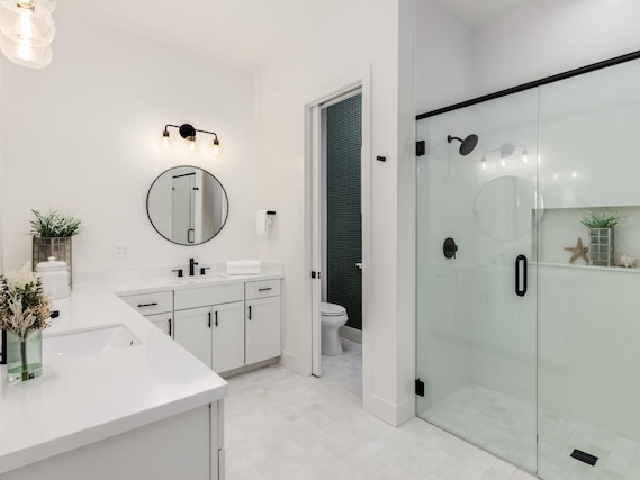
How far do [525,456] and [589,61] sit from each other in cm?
249

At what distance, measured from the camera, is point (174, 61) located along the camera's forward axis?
321 cm

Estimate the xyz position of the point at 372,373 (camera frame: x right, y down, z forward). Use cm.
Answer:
(37, 92, 243)

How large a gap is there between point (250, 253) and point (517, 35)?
2973 millimetres

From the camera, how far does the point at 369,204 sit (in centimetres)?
245

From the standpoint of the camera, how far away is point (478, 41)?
2878mm

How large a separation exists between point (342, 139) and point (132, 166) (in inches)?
84.8

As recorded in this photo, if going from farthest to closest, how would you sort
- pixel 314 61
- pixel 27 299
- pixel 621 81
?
pixel 314 61 > pixel 621 81 > pixel 27 299

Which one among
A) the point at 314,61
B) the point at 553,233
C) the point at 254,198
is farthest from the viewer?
the point at 254,198

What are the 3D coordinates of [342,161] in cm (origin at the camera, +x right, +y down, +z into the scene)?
(26, -90, 406)

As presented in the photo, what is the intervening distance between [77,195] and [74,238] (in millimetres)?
335

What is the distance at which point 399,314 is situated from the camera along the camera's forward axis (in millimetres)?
2303

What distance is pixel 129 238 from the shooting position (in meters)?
3.03

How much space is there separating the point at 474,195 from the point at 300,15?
184 cm

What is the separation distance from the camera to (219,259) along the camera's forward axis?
11.5 ft

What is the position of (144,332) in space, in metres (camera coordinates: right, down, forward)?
(-0.73, 0.39, 1.52)

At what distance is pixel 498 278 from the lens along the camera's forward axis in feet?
7.36

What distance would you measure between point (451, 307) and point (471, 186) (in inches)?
32.7

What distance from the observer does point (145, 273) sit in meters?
3.08

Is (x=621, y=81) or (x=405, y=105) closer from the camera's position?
(x=621, y=81)

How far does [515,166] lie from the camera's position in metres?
2.08

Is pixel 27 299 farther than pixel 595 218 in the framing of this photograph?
No
